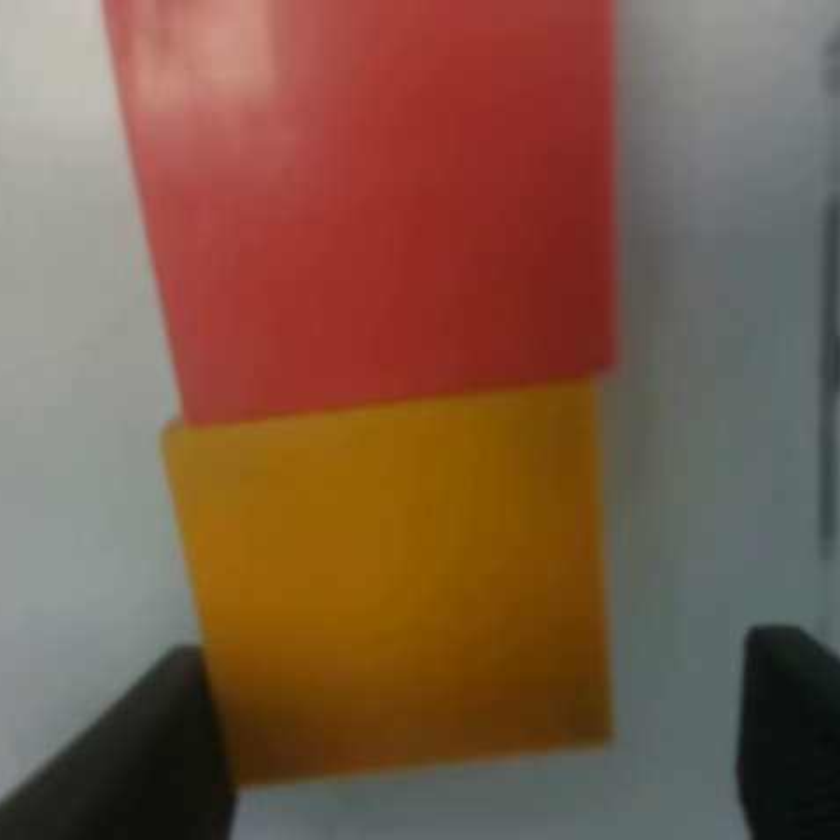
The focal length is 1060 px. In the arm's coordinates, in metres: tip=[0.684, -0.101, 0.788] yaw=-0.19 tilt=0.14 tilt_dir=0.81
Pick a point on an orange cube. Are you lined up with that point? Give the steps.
Orange cube: pixel (401, 578)
Spot straight below the gripper: (461, 686)
Gap right in the image ≈ -0.008 m
Gap up in the image ≈ 0.021 m
Image right, in the arm's axes = (cos(yaw), sin(yaw)) = (cos(-0.19), sin(-0.19)) = (0.982, -0.189)
Image up, in the arm's axes = (-sin(yaw), cos(yaw)) = (0.189, 0.982)
Move = gap right × image right + gap up × image up = -0.008 × (0.982, -0.189) + 0.021 × (0.189, 0.982) = (-0.004, 0.022) m
Target = tip + move = (0.684, -0.101) + (-0.004, 0.022) = (0.680, -0.079) m
Length of the move = √((-0.004)² + 0.022²) = 0.022 m
Lined up (within 0.02 m)? 0.022 ≥ 0.02, so no
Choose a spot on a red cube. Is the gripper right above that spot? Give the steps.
Red cube: pixel (366, 193)
Spot straight below the gripper: (461, 686)
Gap right in the image ≈ -0.011 m
Gap up in the image ≈ 0.056 m
Image right, in the arm's axes = (cos(yaw), sin(yaw)) = (cos(-0.19), sin(-0.19)) = (0.982, -0.189)
Image up, in the arm's axes = (-sin(yaw), cos(yaw)) = (0.189, 0.982)
Move = gap right × image right + gap up × image up = -0.011 × (0.982, -0.189) + 0.056 × (0.189, 0.982) = (0.000, 0.057) m
Target = tip + move = (0.684, -0.101) + (0.000, 0.057) = (0.684, -0.044) m
Length of the move = √(0.000² + 0.057²) = 0.057 m
Lined up (within 0.02 m)? 0.057 ≥ 0.02, so no
